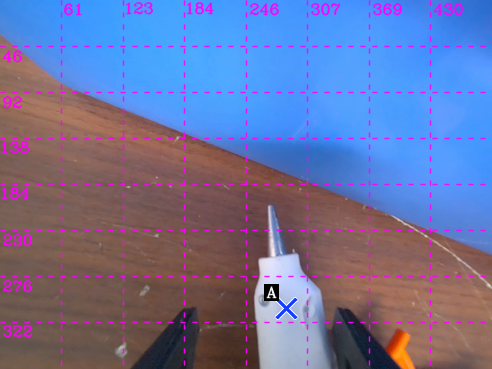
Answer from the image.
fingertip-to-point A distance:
19 millimeters
